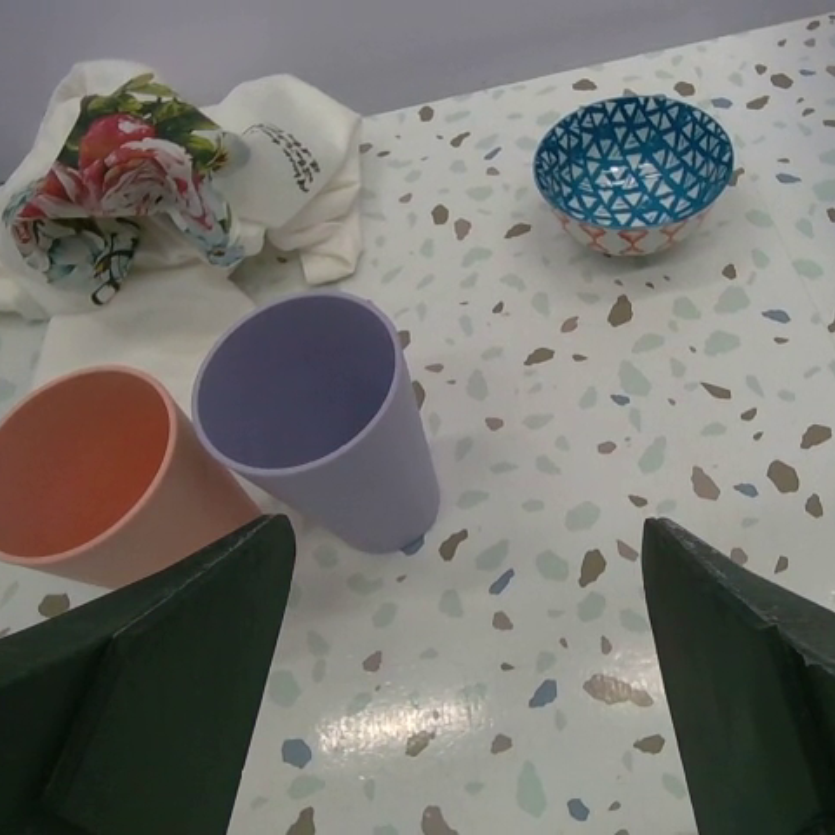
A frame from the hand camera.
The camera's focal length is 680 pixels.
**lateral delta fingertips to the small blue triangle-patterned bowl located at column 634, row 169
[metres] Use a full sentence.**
Seen from the wrist camera, the small blue triangle-patterned bowl is offset from the fingertips by 0.098 m right.

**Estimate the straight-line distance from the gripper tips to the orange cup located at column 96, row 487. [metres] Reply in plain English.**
Distance from the fingertips to the orange cup located at column 96, row 487: 0.250 m.

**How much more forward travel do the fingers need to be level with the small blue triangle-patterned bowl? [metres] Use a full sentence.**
The approach depth from the fingertips to the small blue triangle-patterned bowl is about 0.347 m.

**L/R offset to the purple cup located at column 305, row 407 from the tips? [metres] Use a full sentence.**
The left-right offset of the purple cup located at column 305, row 407 with respect to the end effector is 0.087 m left.

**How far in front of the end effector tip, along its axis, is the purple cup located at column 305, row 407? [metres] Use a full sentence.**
Projected onto the approach axis, the distance from the fingertips to the purple cup located at column 305, row 407 comes to 0.145 m.

